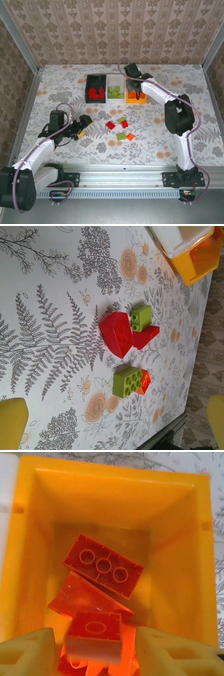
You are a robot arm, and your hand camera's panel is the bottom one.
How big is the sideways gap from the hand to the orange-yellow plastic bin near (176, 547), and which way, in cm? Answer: 5.9 cm to the right
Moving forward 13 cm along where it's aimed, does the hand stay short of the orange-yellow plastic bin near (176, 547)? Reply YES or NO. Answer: NO
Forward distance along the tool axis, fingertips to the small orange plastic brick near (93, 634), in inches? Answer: 0.4 in
